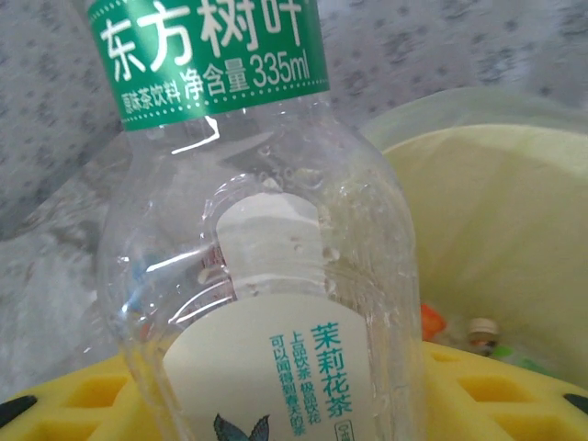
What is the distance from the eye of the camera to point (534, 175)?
0.28 m

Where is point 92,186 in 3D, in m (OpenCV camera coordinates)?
(-0.397, -0.067, 0.698)

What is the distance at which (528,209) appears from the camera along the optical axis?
30.1 centimetres

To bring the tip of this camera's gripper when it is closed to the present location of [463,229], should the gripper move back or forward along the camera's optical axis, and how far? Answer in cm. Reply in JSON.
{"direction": "forward", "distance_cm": 25.1}

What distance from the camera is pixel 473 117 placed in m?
0.26

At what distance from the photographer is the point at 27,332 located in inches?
21.01

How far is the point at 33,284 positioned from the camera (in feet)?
1.91

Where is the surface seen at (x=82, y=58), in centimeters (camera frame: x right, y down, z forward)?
(-42.9, -32.7, 71.4)

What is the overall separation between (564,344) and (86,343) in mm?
588

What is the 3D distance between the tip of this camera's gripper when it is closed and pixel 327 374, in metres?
0.04

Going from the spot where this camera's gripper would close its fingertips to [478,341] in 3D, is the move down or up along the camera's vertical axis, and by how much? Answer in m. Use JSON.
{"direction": "down", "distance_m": 0.107}

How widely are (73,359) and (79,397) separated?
21.21 inches

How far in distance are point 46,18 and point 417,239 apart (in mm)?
739

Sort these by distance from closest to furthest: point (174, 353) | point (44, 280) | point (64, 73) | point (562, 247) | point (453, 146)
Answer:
point (174, 353) → point (453, 146) → point (562, 247) → point (44, 280) → point (64, 73)

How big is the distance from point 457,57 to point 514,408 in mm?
458

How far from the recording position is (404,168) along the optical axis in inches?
10.42

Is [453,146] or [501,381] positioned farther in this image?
[453,146]

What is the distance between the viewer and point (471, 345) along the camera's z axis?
425 mm

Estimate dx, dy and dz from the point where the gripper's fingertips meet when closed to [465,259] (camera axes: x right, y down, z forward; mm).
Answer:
(179, 6, 286)

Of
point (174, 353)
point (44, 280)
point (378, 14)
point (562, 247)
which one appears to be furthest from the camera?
point (44, 280)

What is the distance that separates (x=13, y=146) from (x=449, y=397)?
0.83m

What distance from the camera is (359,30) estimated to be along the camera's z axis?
461 millimetres

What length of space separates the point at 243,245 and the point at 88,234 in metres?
0.68

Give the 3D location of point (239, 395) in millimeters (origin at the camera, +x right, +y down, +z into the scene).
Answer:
(-9, 28, 56)

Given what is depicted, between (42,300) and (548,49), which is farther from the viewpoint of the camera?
(42,300)

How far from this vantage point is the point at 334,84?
0.55m

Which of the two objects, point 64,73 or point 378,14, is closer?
point 378,14
